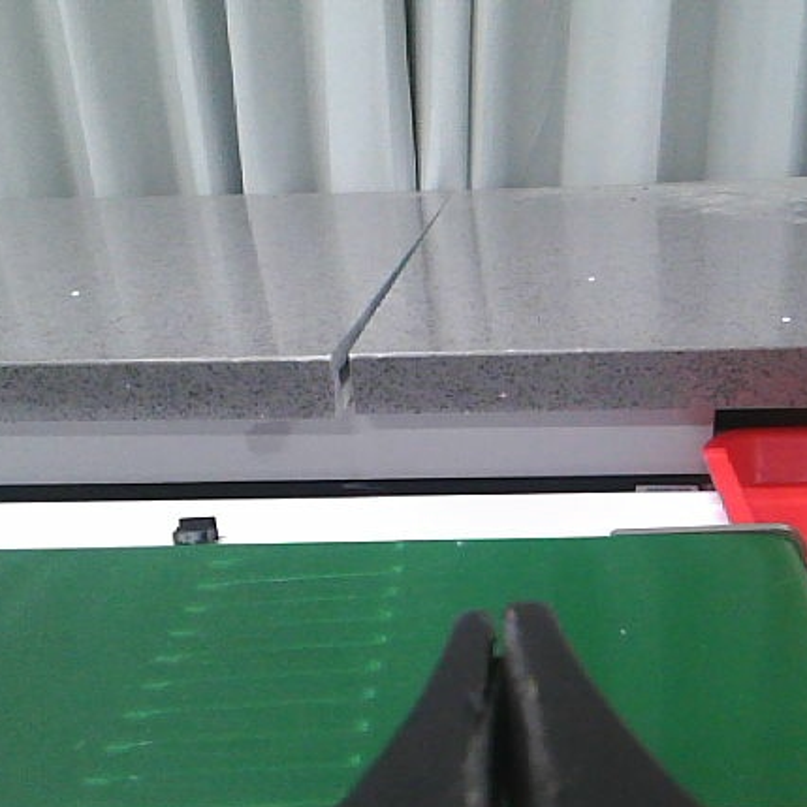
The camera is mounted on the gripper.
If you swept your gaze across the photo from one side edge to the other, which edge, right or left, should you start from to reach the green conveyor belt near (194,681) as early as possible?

Left.

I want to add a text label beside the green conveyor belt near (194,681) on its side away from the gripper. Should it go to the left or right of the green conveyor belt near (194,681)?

Left.

